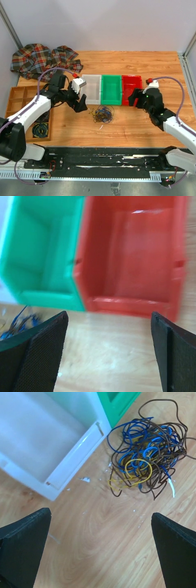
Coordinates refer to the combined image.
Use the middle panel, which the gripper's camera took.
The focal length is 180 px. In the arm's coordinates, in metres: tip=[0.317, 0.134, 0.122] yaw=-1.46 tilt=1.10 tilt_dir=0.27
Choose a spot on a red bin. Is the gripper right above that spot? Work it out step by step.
Red bin: at (133, 253)
Spot straight below the gripper: (135, 322)
Gap right in the image ≈ 0.000 m
Gap up in the image ≈ 0.104 m
Image right, in the arm's axes = (cos(yaw), sin(yaw)) = (cos(-1.46), sin(-1.46)) = (0.111, -0.994)
Image up, in the arm's axes = (-sin(yaw), cos(yaw)) = (0.994, 0.111)
Move = gap right * image right + gap up * image up = 0.000 * (0.111, -0.994) + 0.104 * (0.994, 0.111) = (0.103, 0.012) m
Target = tip + move = (0.317, 0.134) + (0.103, 0.012) = (0.420, 0.146) m
Distance to move = sqrt(0.103^2 + 0.012^2) = 0.104 m
Lined up (within 0.02 m)? 0.104 >= 0.02, so no
